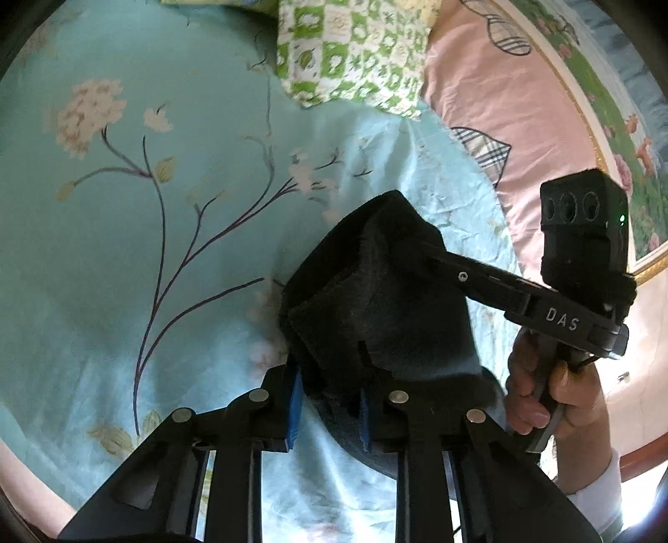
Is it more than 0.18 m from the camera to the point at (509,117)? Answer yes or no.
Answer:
Yes.
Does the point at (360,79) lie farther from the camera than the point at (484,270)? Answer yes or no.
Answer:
Yes.
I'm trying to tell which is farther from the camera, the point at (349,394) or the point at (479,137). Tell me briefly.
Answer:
The point at (479,137), I'd say.
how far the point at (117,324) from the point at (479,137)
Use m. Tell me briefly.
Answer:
Looks like 0.660 m.
